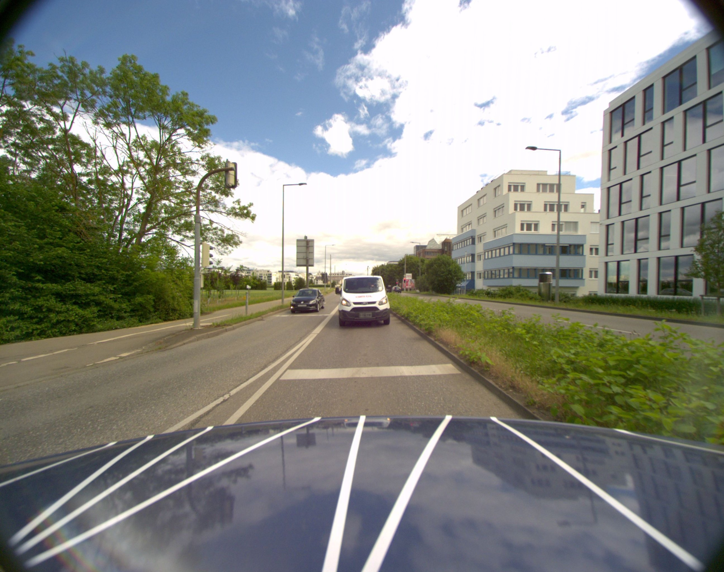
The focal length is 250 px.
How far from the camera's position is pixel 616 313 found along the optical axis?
11.7 metres

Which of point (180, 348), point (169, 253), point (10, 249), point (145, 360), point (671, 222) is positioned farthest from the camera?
point (671, 222)

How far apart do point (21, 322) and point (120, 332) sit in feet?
8.70

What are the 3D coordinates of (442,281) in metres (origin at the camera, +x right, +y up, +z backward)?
(11.40, 0.99, -36.53)

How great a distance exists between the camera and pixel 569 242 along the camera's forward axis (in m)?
39.0

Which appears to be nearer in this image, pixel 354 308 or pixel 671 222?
pixel 354 308

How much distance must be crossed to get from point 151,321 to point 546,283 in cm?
3625

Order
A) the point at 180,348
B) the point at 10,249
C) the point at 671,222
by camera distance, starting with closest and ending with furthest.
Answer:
the point at 180,348 → the point at 10,249 → the point at 671,222

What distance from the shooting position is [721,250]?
13.5 meters

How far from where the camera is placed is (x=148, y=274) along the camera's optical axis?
11697mm

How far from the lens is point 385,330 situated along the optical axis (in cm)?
935

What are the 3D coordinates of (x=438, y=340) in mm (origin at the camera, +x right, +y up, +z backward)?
(1933, -1325, -6571)

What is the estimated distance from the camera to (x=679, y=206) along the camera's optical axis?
18693mm

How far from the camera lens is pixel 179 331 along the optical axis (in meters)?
10.1

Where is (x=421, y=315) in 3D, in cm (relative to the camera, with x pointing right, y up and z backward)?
(198, -91, -867)

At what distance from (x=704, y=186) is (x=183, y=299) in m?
34.5

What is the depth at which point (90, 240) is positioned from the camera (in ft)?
32.4

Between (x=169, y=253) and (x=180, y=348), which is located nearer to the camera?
(x=180, y=348)

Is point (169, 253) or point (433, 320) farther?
point (169, 253)

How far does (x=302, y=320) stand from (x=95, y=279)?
346 inches

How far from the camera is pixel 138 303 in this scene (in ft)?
37.4

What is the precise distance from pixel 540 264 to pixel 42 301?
1915 inches

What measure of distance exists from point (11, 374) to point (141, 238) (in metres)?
11.6
